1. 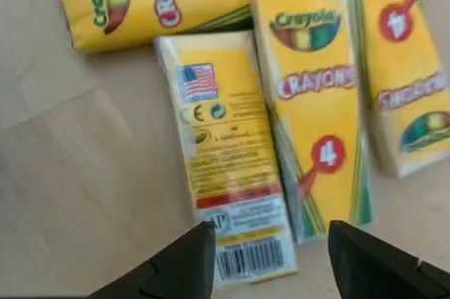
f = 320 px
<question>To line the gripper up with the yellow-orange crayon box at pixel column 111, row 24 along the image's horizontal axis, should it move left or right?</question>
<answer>Left.</answer>
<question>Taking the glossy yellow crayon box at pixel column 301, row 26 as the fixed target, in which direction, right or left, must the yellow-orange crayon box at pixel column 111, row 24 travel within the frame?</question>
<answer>Right.</answer>
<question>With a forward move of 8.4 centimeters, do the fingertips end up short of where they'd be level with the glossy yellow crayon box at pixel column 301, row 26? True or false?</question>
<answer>False.</answer>
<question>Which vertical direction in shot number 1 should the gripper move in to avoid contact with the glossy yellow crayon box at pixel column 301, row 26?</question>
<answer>Down.</answer>
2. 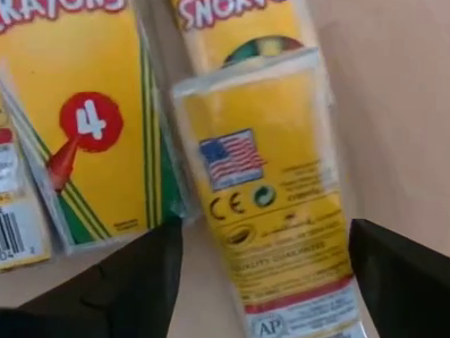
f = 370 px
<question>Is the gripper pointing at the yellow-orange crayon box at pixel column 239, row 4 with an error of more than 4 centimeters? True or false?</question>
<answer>True.</answer>
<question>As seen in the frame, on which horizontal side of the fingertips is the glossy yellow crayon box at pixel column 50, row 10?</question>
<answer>Left.</answer>
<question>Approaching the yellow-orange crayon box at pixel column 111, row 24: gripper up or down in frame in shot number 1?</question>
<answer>Up.</answer>
